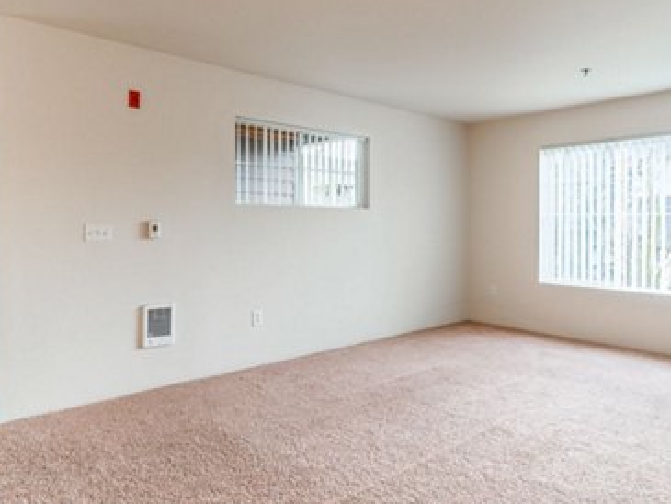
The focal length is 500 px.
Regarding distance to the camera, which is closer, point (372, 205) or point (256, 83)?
point (256, 83)

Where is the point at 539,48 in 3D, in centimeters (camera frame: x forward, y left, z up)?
(338, -146, 146)

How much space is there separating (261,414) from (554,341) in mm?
3305

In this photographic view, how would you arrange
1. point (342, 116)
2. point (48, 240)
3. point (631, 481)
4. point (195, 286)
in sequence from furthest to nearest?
1. point (342, 116)
2. point (195, 286)
3. point (48, 240)
4. point (631, 481)

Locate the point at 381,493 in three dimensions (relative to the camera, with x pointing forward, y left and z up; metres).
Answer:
(2.32, -0.21, -1.08)

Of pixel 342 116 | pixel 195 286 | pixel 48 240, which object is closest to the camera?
pixel 48 240

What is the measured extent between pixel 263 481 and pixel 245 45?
277cm

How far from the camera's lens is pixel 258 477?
2487 millimetres

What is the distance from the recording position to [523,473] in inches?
97.1

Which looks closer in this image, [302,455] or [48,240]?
[302,455]

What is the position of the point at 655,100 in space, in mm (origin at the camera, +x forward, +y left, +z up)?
(4482, -3052, 1450)

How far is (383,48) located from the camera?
137 inches

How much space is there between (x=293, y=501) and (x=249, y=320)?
2176 mm

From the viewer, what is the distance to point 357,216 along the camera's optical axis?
5055 mm

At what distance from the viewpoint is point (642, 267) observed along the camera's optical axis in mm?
4789

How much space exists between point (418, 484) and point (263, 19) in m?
2.73

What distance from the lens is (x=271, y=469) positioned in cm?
256

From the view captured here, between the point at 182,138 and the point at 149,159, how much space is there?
1.00 feet

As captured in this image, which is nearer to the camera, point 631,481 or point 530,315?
point 631,481

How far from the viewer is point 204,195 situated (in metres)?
3.98

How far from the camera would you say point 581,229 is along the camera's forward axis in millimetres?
5228

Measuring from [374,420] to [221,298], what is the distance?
1656mm

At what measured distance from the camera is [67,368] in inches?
135
